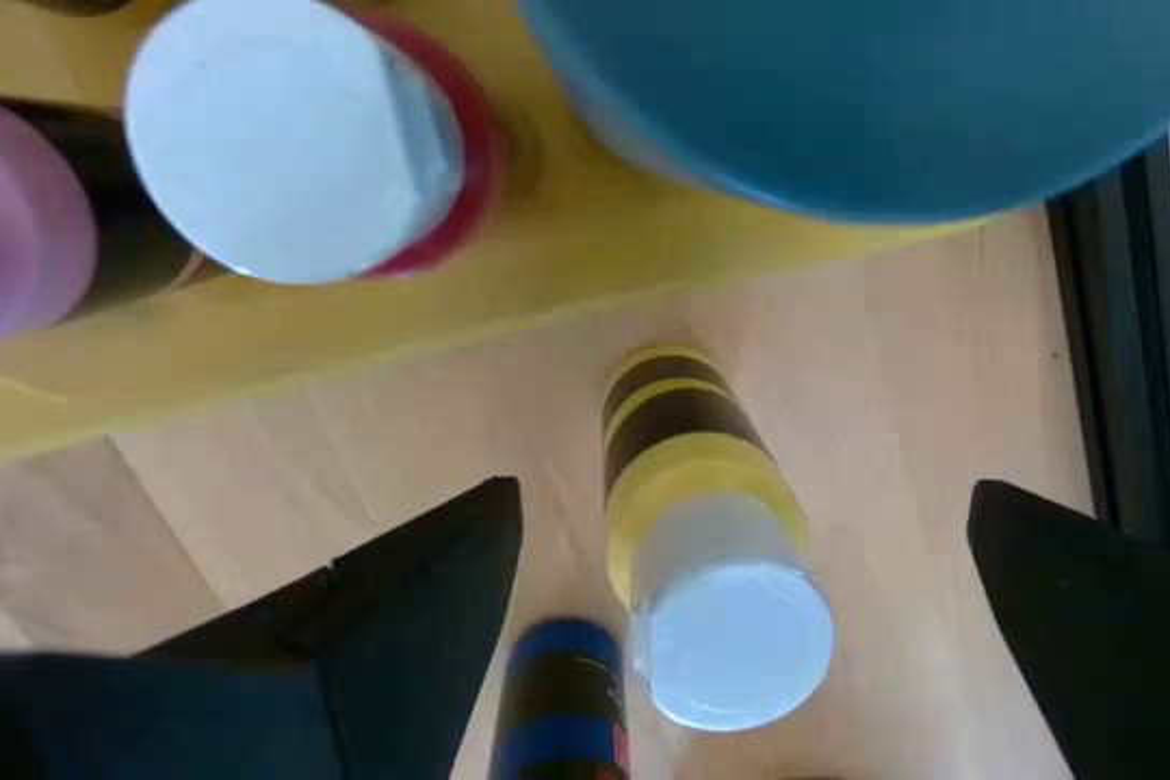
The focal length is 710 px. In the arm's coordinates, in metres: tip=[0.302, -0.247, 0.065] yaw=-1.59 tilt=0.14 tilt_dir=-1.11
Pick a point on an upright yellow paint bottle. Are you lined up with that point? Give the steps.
Upright yellow paint bottle: pixel (703, 544)
Where the gripper would land: (756, 505)
Gap right in the image: about -0.010 m
Gap up in the image: about 0.002 m
Image right, in the arm's axes = (cos(yaw), sin(yaw)) = (cos(-1.59), sin(-1.59)) = (-0.019, -1.000)
Image up, in the arm's axes = (-sin(yaw), cos(yaw)) = (1.000, -0.019)
Move = gap right * image right + gap up * image up = -0.010 * (-0.019, -1.000) + 0.002 * (1.000, -0.019) = (0.002, 0.010) m
Target = tip + move = (0.302, -0.247) + (0.002, 0.010) = (0.304, -0.237) m
Distance to move = sqrt(0.002^2 + 0.010^2) = 0.010 m
Lined up (within 0.02 m)? 0.010 < 0.02, so yes
